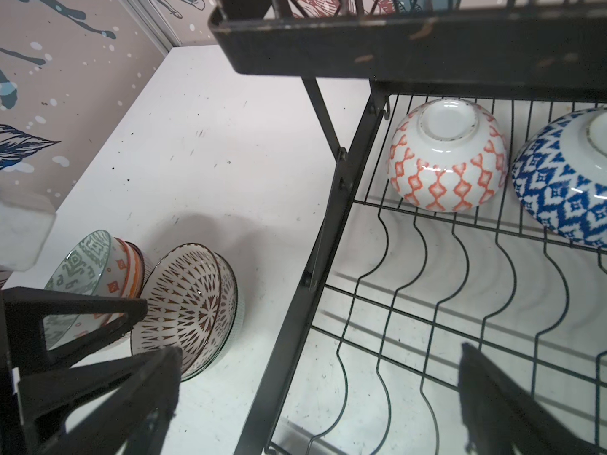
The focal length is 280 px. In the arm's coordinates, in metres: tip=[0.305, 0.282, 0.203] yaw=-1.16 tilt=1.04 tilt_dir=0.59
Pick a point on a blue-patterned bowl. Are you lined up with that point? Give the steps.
Blue-patterned bowl: pixel (606, 169)
Where the gripper would land if lowered vertically: (380, 376)
Offset right in the image ≈ 0.179 m
Offset up in the image ≈ 0.118 m
Image right, in the arm's axes = (cos(yaw), sin(yaw)) = (cos(-1.16), sin(-1.16)) = (0.399, -0.917)
Image up, in the arm's axes = (-sin(yaw), cos(yaw)) = (0.917, 0.399)
Move = offset right × image right + offset up × image up = 0.179 × (0.399, -0.917) + 0.118 × (0.917, 0.399) = (0.180, -0.117) m
Goal = tip + move = (0.305, 0.282) + (0.180, -0.117) = (0.485, 0.165) m
Length of the move = √(0.180² + (-0.117)²) = 0.215 m
Lined up (within 0.02 m)? 0.215 ≥ 0.02, so no
